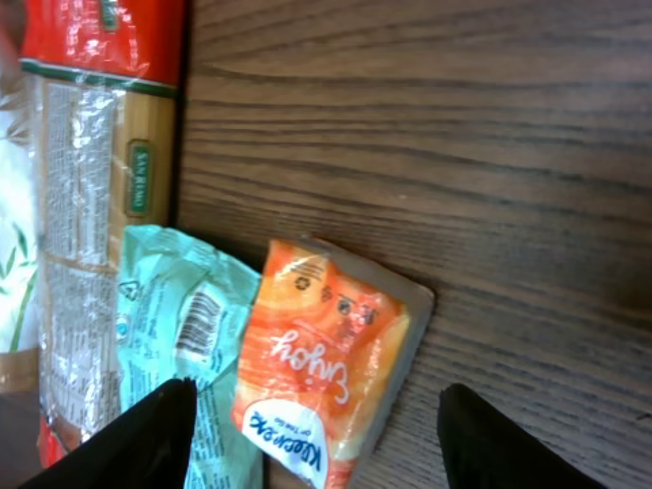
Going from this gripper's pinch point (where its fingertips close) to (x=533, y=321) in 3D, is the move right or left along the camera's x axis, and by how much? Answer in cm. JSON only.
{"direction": "right", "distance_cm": 6.3}

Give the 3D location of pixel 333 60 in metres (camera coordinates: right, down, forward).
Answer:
(0.003, -0.065, 0.155)

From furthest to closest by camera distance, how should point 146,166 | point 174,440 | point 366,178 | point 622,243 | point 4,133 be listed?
point 4,133, point 146,166, point 366,178, point 622,243, point 174,440

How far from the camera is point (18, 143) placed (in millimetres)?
219

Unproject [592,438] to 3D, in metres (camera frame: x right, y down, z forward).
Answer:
(0.076, 0.055, 0.126)

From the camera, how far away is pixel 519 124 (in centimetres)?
12.6

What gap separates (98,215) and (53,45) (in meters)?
0.071

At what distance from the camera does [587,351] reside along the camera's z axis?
0.124 meters

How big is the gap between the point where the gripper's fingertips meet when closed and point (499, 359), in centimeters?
7.0

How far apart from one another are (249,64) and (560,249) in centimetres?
13.1

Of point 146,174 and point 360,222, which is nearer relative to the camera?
point 360,222

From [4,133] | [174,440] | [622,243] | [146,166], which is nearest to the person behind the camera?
[174,440]

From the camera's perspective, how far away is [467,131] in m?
0.134

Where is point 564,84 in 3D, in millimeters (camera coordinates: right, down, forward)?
(65, -43, 119)

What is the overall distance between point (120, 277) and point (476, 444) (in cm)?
16.3

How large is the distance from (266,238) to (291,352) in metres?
0.054

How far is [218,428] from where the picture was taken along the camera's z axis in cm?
17.4

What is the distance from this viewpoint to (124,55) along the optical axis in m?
0.174

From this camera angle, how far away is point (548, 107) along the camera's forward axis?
122 mm

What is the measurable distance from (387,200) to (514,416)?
0.079m

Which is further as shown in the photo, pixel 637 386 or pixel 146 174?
pixel 146 174

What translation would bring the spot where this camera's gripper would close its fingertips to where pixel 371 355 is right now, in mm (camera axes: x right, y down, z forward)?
(15, -2, 35)

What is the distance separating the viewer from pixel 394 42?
0.468 ft

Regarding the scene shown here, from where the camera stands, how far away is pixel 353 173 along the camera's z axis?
0.511ft

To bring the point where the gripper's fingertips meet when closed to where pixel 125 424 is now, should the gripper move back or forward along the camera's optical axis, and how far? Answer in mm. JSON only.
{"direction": "back", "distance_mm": 25}

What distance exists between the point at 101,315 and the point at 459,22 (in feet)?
0.609

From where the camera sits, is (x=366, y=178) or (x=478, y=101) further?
(x=366, y=178)
